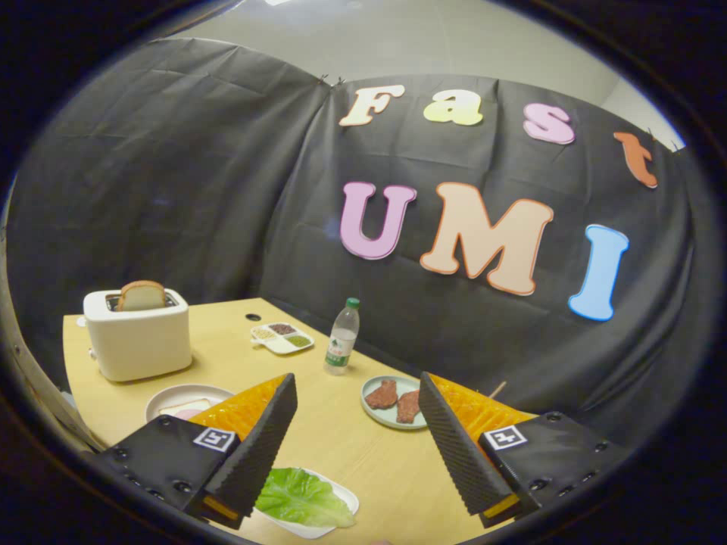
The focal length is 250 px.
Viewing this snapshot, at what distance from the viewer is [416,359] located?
748 millimetres

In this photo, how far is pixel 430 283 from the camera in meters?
0.727

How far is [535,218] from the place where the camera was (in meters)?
0.562

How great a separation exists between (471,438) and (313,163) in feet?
3.730

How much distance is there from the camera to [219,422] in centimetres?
7.2

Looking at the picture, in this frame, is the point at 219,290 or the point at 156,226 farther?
the point at 219,290

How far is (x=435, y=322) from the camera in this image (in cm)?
71.7

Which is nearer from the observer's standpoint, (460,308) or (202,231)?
(460,308)

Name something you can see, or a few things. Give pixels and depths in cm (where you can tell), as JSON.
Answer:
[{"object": "plastic water bottle", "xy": [342, 337]}, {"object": "white toaster", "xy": [137, 337]}, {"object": "bread slice", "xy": [141, 296]}, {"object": "small divided dish", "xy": [283, 338], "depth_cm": 66.6}, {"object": "green lettuce leaf", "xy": [302, 498]}, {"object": "white plate", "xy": [176, 396], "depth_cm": 28.7}]

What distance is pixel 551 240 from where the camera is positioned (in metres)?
0.544

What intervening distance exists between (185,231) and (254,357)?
2.105 ft

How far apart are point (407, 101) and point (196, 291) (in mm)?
1242

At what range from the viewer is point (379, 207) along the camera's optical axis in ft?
2.669

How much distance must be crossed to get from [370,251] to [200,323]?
0.609 meters

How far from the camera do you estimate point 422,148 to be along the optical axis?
72.8 cm

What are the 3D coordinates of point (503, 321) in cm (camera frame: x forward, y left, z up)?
(61.3, -39.9, -15.5)

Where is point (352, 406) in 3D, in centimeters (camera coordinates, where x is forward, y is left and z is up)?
(46.3, 2.5, -33.3)
